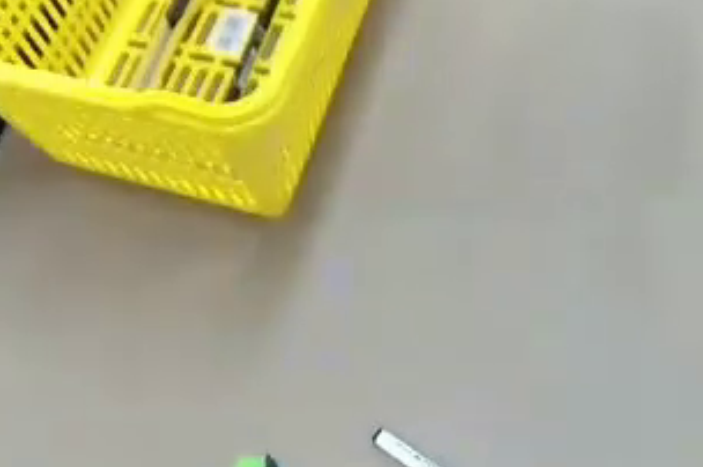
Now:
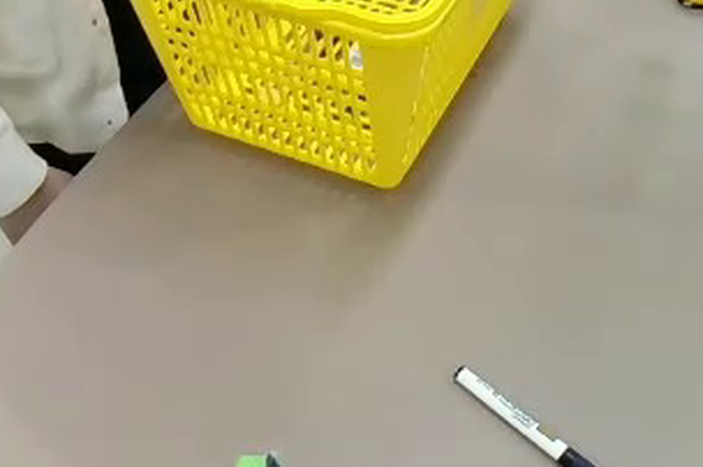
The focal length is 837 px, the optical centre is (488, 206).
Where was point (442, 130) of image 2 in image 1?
[329, 120]
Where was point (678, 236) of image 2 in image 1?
[604, 228]
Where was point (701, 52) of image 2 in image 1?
out of view
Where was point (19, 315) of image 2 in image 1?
out of view
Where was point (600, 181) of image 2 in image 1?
[512, 165]
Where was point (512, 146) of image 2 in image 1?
[409, 132]
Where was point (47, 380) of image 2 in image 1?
out of view
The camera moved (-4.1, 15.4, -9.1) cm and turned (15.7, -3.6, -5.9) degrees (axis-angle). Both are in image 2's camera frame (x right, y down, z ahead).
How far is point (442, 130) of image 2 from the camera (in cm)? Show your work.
Same point in image 1: (329, 120)
Lens distortion: small
With the camera's turn undone = (329, 120) rotated by (-15.7, 3.6, 5.9) degrees = (380, 337)
Shift in y = 337 − 130 = 207 px
Pixels from centre = 337 − 206 = 131 px
Depth = (focal length × move down − pixels from centre × move ahead) ÷ shift = (837 × 15.4 − 131 × (-9.1)) ÷ 207 = (12889.8 − (-1192.1)) ÷ 207 = 14081.9 ÷ 207 = 68.0 cm
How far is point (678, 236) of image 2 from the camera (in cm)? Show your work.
Same point in image 1: (604, 228)
Lens distortion: small
With the camera's turn undone = (604, 228) rotated by (-15.7, 3.6, 5.9) degrees = (650, 482)
Shift in y = 482 − 236 = 246 px
Pixels from centre = 482 − 206 = 276 px
Depth = (focal length × move down − pixels from centre × move ahead) ÷ shift = (837 × 15.4 − 276 × (-9.1)) ÷ 246 = (12889.8 − (-2511.6)) ÷ 246 = 15401.4 ÷ 246 = 62.6 cm
